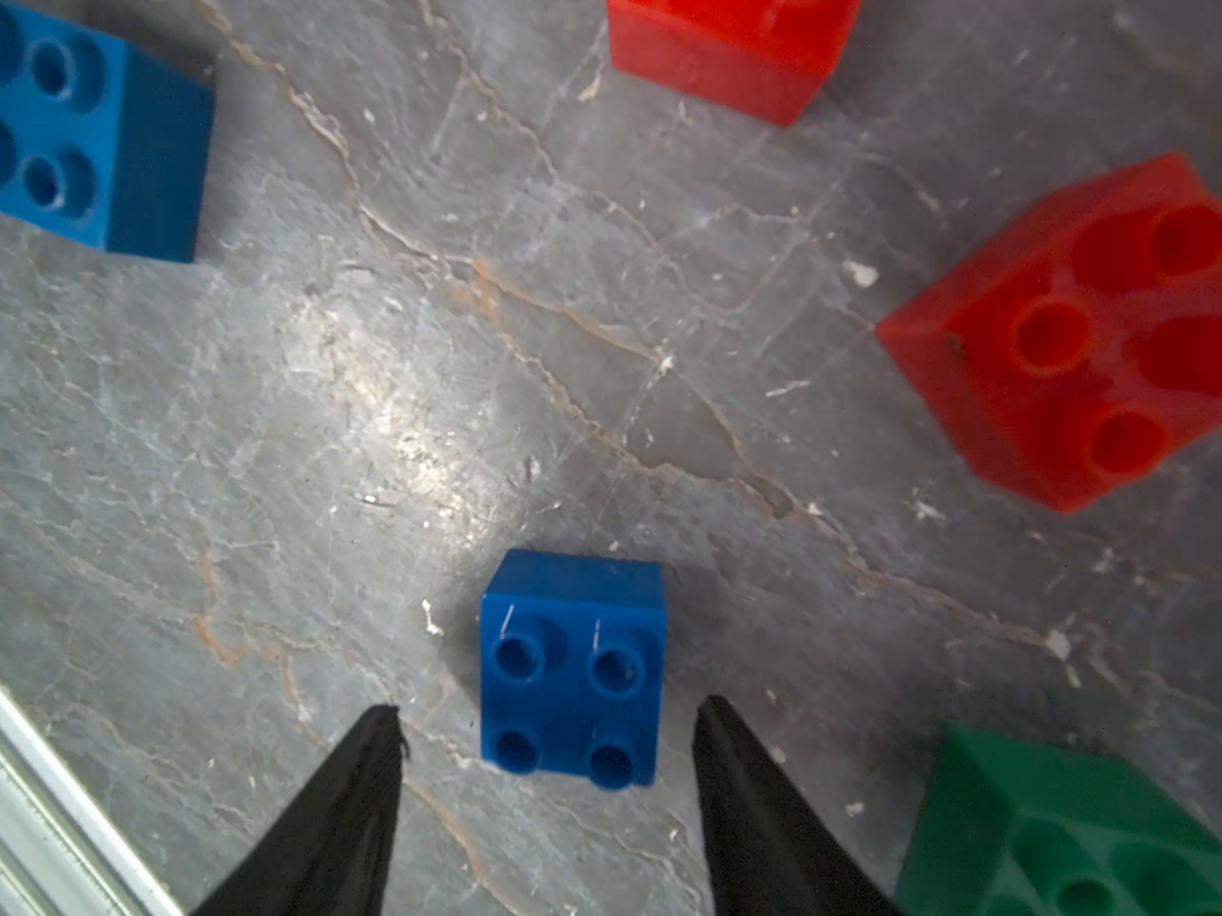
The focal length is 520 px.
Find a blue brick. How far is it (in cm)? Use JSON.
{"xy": [571, 612], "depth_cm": 8.7}
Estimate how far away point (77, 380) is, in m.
0.119
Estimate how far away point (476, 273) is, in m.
0.098
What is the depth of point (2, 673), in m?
0.140
